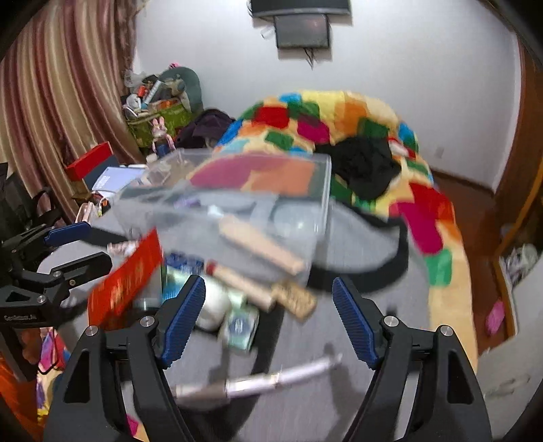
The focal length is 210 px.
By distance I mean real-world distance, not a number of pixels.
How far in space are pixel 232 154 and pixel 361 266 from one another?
9.44 inches

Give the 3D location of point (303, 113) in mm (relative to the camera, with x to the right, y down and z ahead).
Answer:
(152, -465, 772)

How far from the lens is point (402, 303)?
0.17 m

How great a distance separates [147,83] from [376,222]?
88.42 inches

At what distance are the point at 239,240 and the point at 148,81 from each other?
2.19m

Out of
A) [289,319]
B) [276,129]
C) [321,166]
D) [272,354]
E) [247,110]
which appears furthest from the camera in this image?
[247,110]

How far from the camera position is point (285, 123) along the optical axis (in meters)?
0.76

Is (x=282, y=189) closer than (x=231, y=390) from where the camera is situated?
No

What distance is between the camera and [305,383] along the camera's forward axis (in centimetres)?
12.9

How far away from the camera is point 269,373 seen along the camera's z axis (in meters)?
0.14

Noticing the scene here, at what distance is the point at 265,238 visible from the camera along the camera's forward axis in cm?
17.8

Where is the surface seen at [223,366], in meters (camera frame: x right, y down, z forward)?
(-0.035, 0.114, 0.141)

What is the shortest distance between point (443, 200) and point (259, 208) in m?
0.56

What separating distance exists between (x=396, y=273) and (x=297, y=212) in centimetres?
16.1

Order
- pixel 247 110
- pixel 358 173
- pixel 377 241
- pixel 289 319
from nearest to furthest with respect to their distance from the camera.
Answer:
pixel 289 319 → pixel 377 241 → pixel 358 173 → pixel 247 110

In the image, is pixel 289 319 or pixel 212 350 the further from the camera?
pixel 289 319

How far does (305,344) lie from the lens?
0.515ft

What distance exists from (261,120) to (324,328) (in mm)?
809

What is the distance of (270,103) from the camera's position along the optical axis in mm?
801

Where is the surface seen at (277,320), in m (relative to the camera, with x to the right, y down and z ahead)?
(0.010, 0.086, 0.176)

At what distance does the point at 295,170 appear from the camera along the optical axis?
0.29 m

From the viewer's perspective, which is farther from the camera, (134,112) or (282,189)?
(134,112)

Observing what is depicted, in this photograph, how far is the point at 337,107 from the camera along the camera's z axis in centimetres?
73.5
